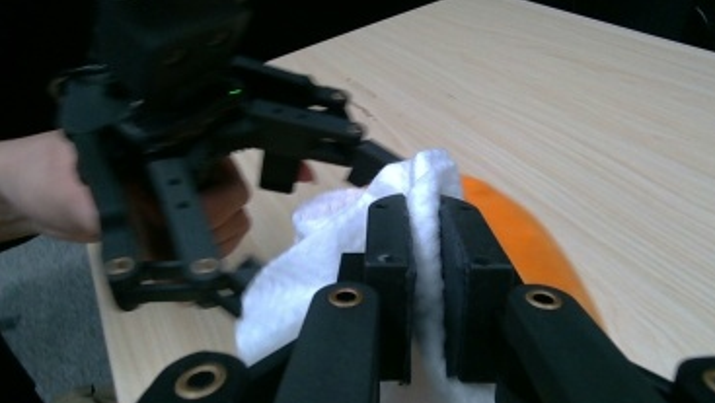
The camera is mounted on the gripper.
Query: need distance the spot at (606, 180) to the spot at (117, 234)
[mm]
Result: Approximately 313 mm.
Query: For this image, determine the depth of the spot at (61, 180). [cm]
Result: Approximately 19.4 cm.
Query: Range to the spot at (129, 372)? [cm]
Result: Approximately 24.7 cm.
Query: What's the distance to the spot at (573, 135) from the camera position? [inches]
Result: Approximately 13.8 in.
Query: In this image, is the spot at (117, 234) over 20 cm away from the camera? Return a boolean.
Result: False
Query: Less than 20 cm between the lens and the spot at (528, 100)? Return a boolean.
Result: False
